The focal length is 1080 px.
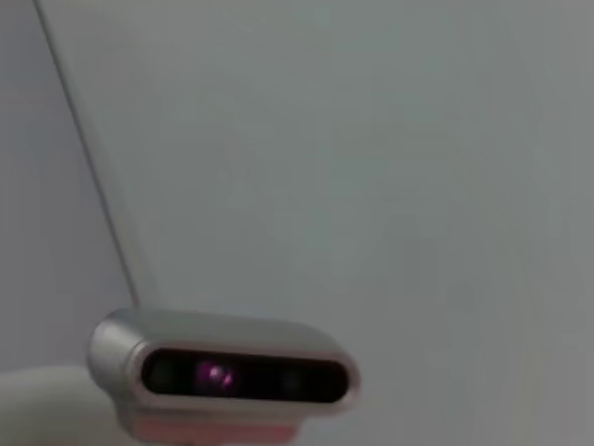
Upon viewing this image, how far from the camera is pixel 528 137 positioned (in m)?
0.81

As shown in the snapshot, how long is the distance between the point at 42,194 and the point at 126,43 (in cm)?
35.8

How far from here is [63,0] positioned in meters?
1.83

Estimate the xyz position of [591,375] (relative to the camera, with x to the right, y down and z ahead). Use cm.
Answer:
(21.9, 11.3, 80.1)

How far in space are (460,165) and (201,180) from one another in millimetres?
553

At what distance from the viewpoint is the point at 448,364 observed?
3.125ft

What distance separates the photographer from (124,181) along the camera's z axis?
1668mm

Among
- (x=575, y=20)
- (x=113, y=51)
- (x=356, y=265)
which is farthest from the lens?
(x=113, y=51)

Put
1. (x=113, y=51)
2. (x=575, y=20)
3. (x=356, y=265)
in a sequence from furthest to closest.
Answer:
(x=113, y=51), (x=356, y=265), (x=575, y=20)

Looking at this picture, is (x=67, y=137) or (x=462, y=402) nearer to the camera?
(x=462, y=402)

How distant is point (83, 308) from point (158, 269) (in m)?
0.23

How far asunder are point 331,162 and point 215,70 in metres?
0.29

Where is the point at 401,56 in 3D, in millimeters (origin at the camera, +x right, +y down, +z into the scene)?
(91, -145, 939)

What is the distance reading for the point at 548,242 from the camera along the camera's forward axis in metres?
0.81

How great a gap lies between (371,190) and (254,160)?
0.801ft

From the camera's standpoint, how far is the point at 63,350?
5.598 ft

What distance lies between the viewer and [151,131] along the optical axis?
1.53m

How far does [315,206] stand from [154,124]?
1.530ft

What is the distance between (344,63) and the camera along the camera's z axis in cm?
102.7

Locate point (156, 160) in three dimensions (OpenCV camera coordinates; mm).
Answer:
(-196, -88, 1522)

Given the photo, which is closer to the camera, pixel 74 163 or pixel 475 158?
pixel 475 158

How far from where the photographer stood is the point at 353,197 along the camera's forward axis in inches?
41.23

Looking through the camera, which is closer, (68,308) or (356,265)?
(356,265)
